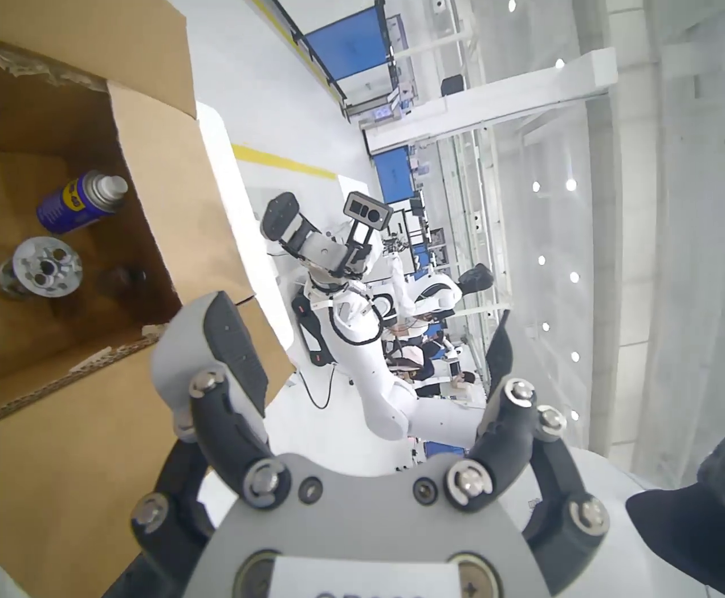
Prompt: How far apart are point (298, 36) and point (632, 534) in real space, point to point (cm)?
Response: 453.9 cm.

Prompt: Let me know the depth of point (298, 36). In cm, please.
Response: 308.0 cm.

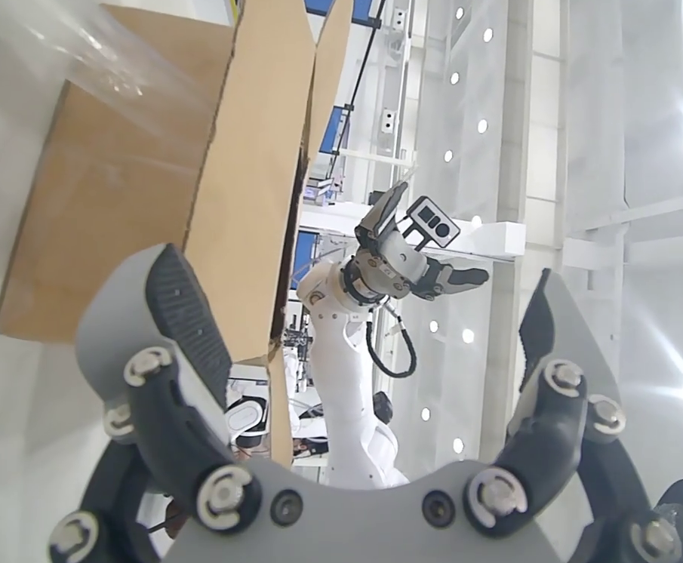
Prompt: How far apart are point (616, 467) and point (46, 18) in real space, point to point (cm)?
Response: 33.8 cm.

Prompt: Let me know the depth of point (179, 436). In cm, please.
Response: 7.1 cm.

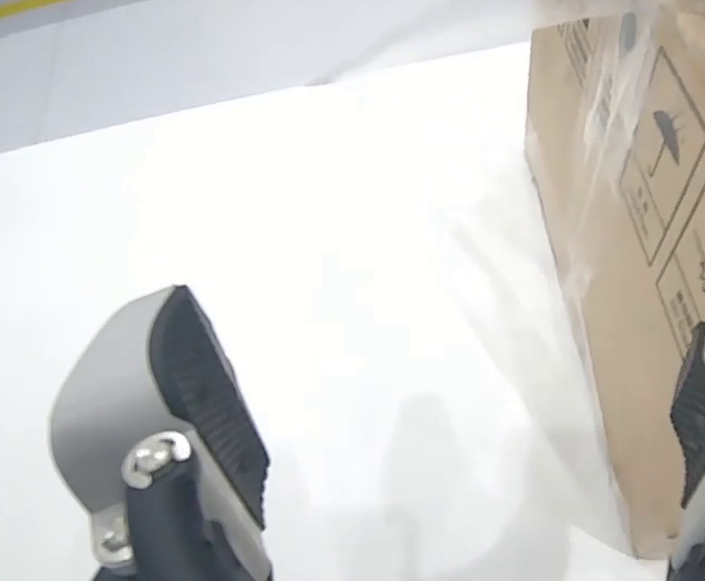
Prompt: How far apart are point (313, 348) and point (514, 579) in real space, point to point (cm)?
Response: 13.9 cm.

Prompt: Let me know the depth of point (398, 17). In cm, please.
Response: 158.0 cm.

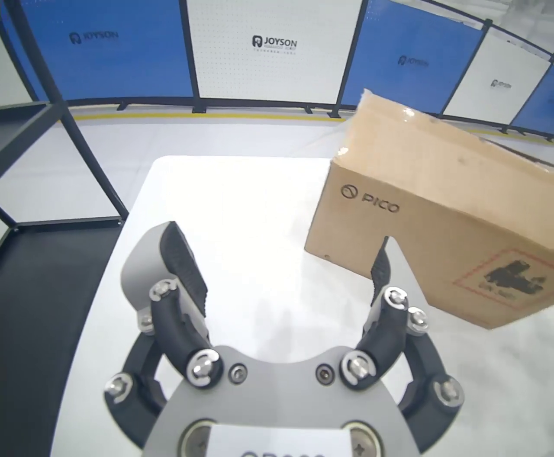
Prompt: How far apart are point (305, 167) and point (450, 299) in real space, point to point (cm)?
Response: 36.9 cm.

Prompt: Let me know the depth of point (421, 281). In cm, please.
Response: 27.1 cm.

